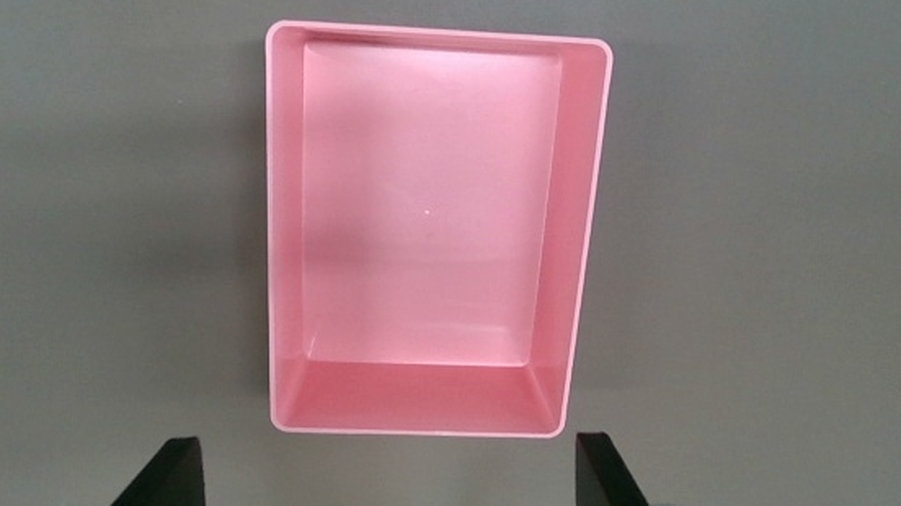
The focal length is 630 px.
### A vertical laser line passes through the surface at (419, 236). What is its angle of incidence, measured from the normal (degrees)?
1

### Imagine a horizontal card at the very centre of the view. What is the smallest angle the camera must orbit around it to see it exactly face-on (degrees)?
19

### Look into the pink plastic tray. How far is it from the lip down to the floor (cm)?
9.3

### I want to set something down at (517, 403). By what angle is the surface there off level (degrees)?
87

